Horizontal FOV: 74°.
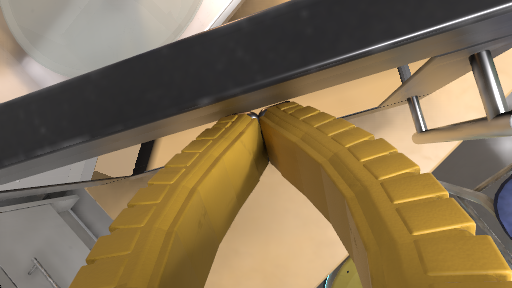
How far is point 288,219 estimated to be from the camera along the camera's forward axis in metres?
0.410

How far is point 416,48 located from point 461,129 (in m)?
0.103

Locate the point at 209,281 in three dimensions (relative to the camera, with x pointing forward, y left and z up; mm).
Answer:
(428, 59, -174)

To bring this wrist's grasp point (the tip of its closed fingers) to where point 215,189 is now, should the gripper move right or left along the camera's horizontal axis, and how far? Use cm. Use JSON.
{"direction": "left", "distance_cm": 1.9}

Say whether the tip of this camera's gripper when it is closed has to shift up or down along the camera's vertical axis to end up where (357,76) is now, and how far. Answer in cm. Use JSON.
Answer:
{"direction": "up", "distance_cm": 2.6}

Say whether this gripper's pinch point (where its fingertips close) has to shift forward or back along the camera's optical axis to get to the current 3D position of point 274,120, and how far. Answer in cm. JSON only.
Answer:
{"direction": "back", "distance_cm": 2.2}

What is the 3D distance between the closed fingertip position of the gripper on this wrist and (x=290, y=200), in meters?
0.255

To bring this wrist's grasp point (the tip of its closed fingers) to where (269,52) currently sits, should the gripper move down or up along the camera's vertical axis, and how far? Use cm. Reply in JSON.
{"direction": "up", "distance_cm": 3.0}

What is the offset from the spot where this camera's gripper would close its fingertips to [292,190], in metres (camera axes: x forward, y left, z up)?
(0.241, -0.040, -0.060)

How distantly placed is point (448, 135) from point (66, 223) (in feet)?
4.132

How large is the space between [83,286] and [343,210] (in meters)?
0.069

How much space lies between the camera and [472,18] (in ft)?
0.368

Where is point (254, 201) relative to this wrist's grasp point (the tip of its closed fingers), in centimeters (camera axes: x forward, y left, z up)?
(25.0, 0.6, -7.5)

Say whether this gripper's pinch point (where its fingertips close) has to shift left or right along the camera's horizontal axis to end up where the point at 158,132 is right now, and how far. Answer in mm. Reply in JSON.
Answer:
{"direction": "left", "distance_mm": 50}

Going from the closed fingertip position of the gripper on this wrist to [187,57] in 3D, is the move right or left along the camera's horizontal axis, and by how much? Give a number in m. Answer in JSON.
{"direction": "left", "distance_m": 0.031}

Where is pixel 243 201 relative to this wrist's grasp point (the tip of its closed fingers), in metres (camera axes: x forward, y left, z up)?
(-0.026, 0.009, -0.028)

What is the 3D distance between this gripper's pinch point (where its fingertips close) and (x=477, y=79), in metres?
0.111

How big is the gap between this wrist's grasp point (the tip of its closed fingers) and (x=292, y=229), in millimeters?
266

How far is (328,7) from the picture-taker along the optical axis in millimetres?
121

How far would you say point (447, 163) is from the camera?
3.505 ft
